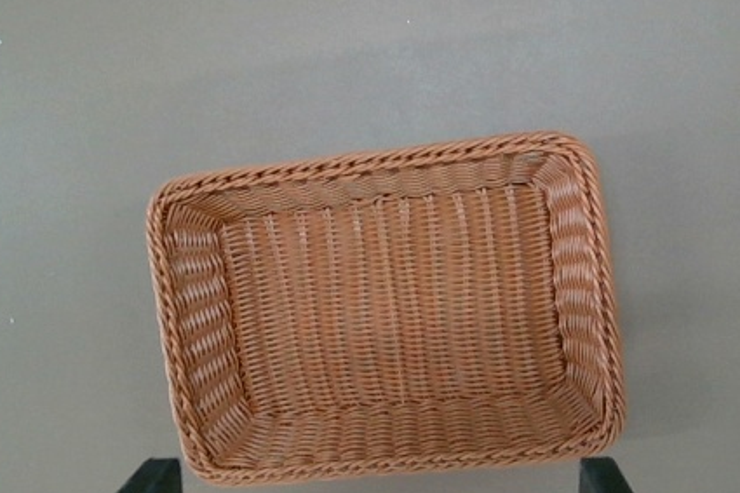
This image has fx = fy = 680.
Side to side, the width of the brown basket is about 23.4 centimeters.
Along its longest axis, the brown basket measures 33.0 centimeters.
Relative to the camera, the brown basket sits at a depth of 55.3 centimeters.
